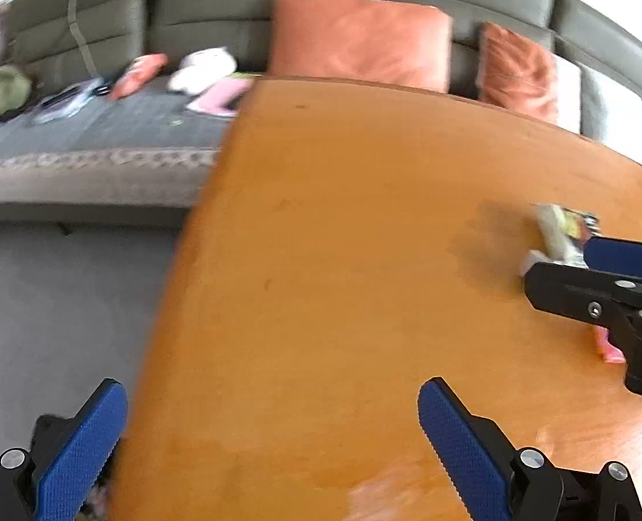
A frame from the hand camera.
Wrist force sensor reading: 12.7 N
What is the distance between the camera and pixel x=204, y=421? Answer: around 0.175m
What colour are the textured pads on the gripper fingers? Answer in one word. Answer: Blue
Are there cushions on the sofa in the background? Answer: Yes, there are cushions along the back of the sofa.
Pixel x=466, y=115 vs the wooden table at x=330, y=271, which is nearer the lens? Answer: the wooden table at x=330, y=271
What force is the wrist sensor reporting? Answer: 12.7 N
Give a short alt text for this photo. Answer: Robot grippers over a wooden table near a sofa
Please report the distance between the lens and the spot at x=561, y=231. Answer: around 0.256m
